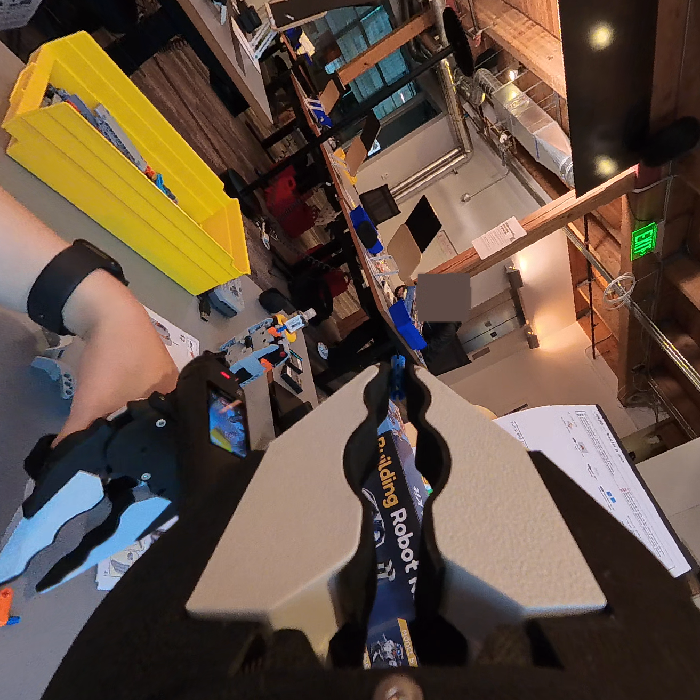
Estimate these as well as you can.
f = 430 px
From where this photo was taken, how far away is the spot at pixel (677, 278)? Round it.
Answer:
13 feet
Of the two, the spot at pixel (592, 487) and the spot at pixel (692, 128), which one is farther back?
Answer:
the spot at pixel (692, 128)
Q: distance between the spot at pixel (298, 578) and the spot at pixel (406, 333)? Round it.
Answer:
9 feet
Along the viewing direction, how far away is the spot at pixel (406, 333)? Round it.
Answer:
9 feet
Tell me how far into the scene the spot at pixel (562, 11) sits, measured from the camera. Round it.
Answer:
9 feet
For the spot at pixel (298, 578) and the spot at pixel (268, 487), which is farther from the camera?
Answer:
the spot at pixel (268, 487)
